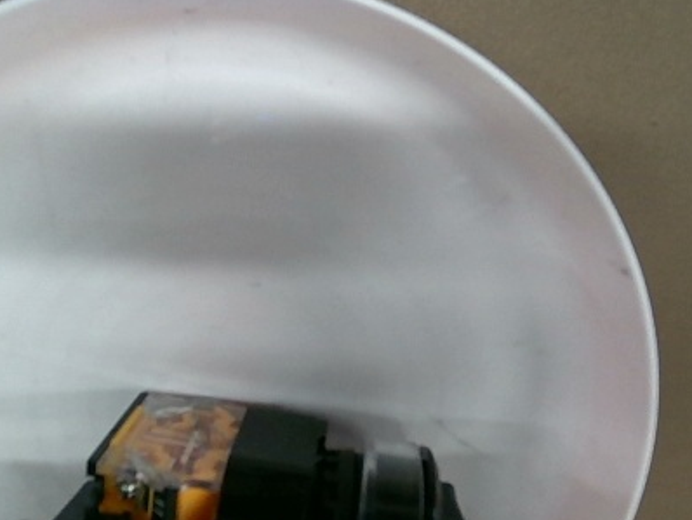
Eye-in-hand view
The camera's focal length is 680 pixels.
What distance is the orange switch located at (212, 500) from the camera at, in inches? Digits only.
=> 4.7
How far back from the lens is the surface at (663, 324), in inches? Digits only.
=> 6.3
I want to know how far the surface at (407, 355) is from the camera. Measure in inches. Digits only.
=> 6.0
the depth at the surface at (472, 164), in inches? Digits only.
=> 5.5
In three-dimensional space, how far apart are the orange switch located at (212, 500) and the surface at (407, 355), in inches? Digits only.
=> 2.2
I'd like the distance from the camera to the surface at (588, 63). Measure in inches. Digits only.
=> 5.6
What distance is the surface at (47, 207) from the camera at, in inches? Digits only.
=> 5.4
